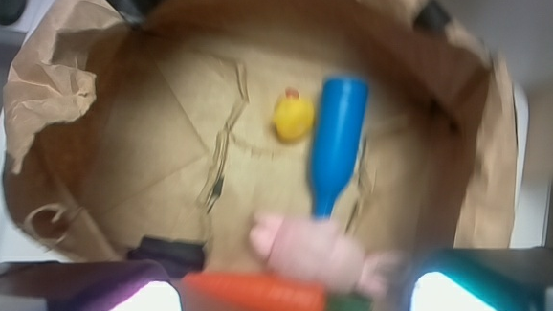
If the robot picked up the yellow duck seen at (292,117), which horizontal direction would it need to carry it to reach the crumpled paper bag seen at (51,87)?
left
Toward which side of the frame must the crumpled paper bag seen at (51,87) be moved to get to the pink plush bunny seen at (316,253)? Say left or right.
right
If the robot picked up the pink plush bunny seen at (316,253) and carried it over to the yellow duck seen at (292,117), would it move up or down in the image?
up
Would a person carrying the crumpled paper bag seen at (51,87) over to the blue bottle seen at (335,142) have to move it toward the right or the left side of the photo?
right
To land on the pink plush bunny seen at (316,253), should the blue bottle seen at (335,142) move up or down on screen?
down
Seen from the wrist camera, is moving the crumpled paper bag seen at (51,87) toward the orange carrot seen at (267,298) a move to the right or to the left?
right
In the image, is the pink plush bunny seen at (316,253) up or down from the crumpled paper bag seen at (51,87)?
down
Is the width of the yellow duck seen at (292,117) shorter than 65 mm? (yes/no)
yes
